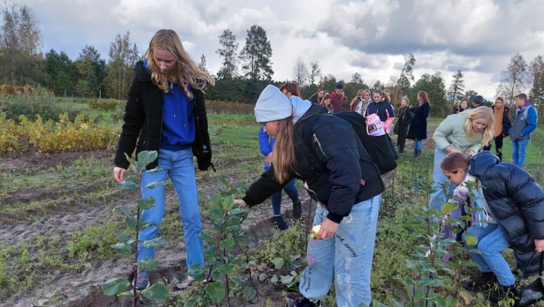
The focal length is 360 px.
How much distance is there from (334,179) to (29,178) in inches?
232

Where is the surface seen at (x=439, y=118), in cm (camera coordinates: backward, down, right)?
(-4666, -461, 2195)

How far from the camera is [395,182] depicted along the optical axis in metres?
6.57

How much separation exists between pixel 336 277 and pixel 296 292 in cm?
82

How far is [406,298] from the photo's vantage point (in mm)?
2879

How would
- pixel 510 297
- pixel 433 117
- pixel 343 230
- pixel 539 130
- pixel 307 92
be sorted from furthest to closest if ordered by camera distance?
1. pixel 433 117
2. pixel 307 92
3. pixel 539 130
4. pixel 510 297
5. pixel 343 230

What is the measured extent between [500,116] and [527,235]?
21.3 ft

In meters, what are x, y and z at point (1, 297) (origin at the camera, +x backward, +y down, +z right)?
(-2.59, 1.05, -1.97)

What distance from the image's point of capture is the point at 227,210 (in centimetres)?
161

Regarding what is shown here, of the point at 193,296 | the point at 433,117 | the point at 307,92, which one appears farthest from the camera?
the point at 433,117

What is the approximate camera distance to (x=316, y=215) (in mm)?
2303

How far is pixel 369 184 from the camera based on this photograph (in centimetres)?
194

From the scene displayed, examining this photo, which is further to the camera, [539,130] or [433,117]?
[433,117]

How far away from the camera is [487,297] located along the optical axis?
2951 mm

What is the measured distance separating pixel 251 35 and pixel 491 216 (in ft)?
172

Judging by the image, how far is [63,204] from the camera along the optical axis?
15.2ft

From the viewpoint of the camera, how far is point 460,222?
1.90 m

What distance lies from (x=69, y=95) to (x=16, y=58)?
21.3 ft

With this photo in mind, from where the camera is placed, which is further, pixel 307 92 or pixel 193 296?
pixel 307 92

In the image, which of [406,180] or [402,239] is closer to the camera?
[402,239]

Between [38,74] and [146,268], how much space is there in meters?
39.5

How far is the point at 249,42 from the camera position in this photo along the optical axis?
5188 centimetres

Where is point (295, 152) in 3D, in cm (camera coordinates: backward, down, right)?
(-195, 0, 13)
